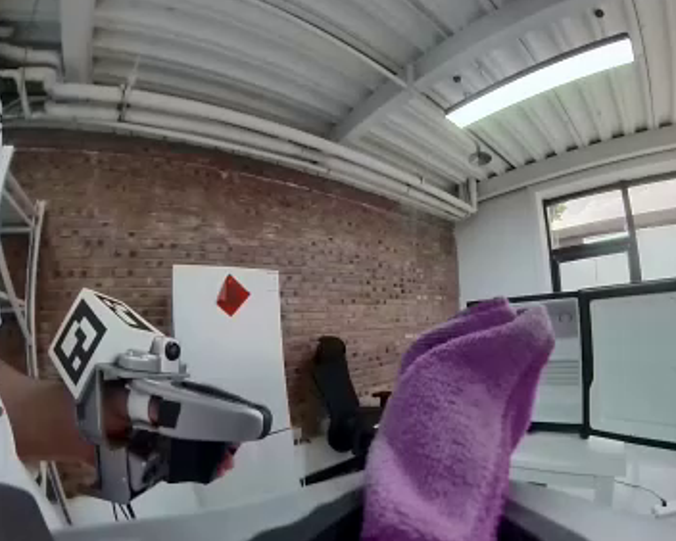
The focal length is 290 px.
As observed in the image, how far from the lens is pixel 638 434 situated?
0.382 metres

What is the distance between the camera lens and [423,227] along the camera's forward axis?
307.0cm

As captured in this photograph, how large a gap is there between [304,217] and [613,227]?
286.5 cm

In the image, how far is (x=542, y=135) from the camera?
6.942 ft

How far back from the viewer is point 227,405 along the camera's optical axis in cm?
19.1

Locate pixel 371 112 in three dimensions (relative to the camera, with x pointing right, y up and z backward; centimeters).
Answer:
(18.1, 107.6, -193.1)

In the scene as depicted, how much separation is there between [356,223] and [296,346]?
45.64 inches

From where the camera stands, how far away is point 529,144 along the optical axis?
2.279 meters

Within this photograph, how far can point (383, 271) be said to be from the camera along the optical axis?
263.7 cm

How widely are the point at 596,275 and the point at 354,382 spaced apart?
255.9 cm

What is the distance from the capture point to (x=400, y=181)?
2565 millimetres

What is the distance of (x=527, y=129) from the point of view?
2094mm

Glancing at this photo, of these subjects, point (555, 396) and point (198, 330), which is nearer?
point (555, 396)

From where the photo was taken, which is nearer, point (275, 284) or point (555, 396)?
point (555, 396)

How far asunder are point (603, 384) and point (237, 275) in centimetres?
142.9

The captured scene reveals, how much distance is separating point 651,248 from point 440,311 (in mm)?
2267

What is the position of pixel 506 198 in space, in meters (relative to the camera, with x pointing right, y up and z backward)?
(1.780, 0.869, -2.864)

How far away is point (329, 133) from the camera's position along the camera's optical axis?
237.3 centimetres

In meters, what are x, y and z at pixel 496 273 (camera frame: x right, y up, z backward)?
(1.709, 0.020, -2.881)

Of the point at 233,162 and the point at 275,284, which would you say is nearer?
the point at 275,284

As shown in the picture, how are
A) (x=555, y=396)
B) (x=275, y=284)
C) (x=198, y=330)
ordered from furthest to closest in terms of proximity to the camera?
(x=275, y=284), (x=198, y=330), (x=555, y=396)

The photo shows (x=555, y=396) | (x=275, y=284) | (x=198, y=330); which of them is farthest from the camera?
(x=275, y=284)

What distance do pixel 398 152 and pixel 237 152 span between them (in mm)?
1382
